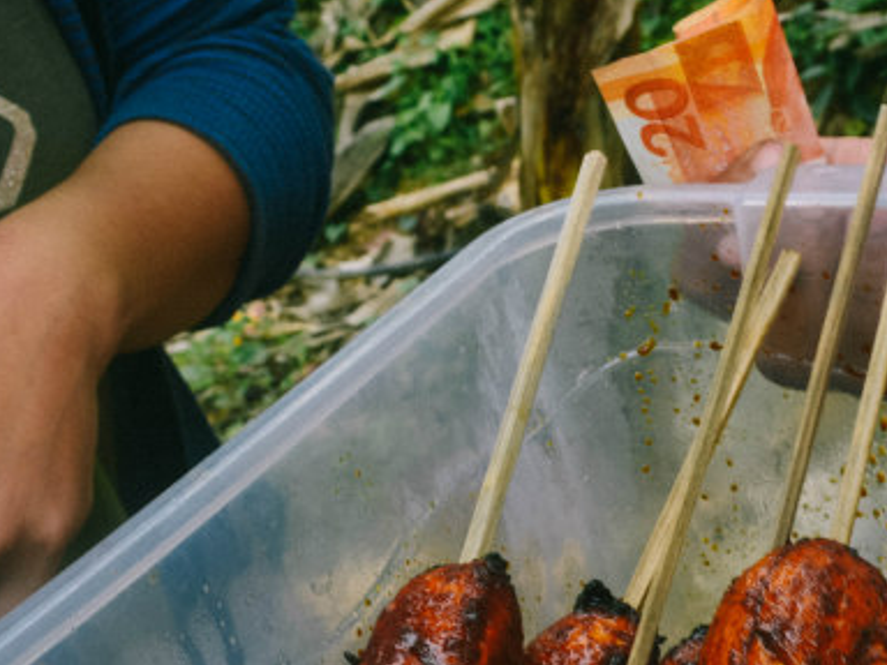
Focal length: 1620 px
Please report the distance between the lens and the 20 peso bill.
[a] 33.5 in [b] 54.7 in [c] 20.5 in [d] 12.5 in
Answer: [c]
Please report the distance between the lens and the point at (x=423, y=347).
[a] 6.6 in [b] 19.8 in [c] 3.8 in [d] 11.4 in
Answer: [b]
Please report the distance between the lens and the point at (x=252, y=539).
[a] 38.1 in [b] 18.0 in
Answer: [b]
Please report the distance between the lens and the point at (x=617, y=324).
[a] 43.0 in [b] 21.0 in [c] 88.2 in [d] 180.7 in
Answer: [b]
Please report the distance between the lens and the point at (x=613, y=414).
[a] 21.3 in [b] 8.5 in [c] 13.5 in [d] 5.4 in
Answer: [a]
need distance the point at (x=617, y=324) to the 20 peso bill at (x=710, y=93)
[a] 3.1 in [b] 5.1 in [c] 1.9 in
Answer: [a]
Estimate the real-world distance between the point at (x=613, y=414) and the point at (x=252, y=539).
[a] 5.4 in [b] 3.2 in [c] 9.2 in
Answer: [a]
